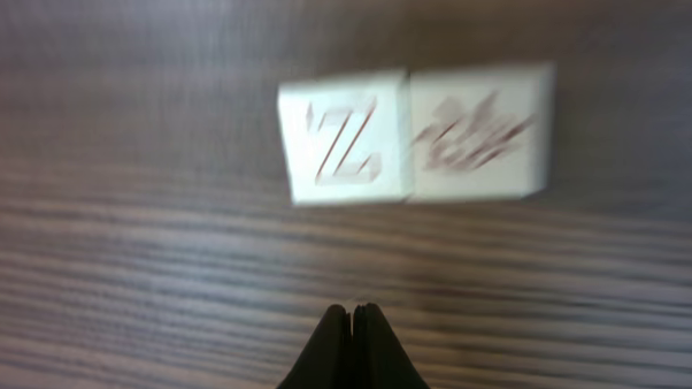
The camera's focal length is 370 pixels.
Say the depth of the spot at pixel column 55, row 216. 152 millimetres.
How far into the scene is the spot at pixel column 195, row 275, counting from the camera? 151 millimetres.
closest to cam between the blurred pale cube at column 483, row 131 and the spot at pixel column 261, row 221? The blurred pale cube at column 483, row 131.
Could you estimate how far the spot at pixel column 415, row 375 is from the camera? 60 millimetres.
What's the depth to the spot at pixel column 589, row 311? 129 millimetres.
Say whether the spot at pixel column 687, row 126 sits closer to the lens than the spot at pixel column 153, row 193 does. Yes.
